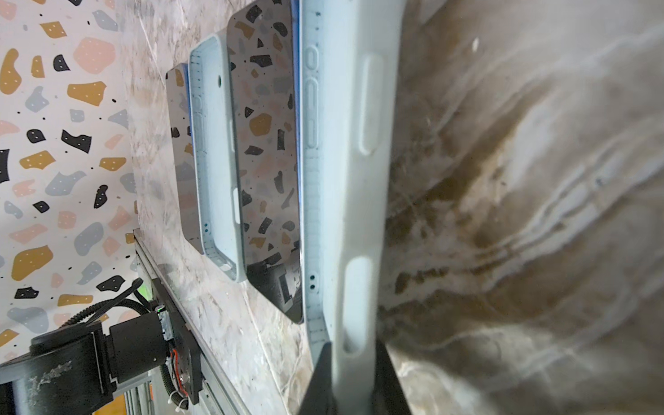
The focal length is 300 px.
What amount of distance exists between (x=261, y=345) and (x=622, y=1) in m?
0.230

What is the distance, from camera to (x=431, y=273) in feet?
0.320

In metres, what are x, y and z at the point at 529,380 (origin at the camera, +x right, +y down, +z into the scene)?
(0.052, 0.043, 0.079)

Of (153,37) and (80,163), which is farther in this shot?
(80,163)

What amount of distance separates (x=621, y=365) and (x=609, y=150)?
44 millimetres

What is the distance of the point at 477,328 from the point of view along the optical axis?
8.8 cm

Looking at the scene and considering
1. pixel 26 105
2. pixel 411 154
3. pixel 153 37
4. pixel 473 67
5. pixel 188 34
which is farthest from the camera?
pixel 26 105

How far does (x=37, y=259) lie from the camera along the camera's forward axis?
0.580 meters

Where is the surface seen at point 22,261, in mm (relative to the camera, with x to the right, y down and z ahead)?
(-530, 83, 570)

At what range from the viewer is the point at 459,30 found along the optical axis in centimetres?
7.7

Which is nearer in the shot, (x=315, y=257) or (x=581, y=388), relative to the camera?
(x=581, y=388)

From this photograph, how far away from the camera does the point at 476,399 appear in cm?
9.2

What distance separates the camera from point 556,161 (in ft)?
0.215

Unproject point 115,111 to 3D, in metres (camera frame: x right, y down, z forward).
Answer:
(-0.406, -0.173, 0.591)

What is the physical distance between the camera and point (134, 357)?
0.379m

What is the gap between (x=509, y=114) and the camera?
7.1 centimetres

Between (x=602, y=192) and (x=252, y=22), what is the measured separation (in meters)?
0.155

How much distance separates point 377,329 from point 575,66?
0.335 ft

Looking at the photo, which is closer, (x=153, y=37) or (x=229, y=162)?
(x=229, y=162)

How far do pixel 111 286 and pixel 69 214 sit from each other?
15.6 centimetres

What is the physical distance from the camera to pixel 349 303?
7.1cm

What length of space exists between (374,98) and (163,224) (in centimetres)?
42.4

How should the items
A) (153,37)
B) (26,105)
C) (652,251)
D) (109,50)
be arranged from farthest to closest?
(109,50), (26,105), (153,37), (652,251)
